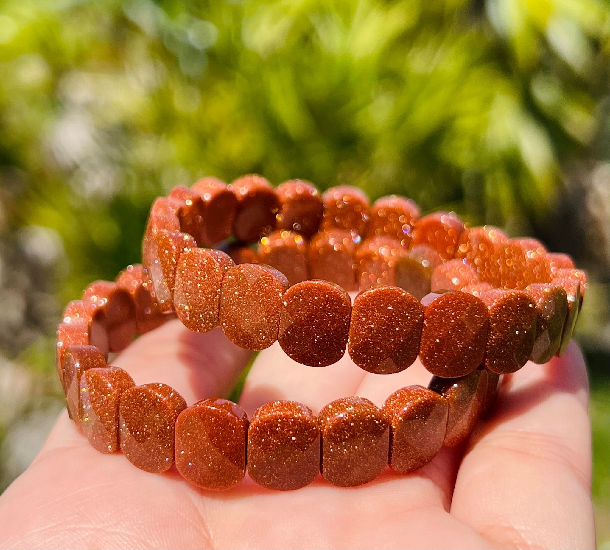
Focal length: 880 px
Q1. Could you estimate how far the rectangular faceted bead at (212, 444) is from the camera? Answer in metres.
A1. ~0.132 metres

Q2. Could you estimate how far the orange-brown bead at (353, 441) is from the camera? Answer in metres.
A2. ~0.132 metres

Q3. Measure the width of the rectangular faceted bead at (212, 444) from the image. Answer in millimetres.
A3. ~10 millimetres

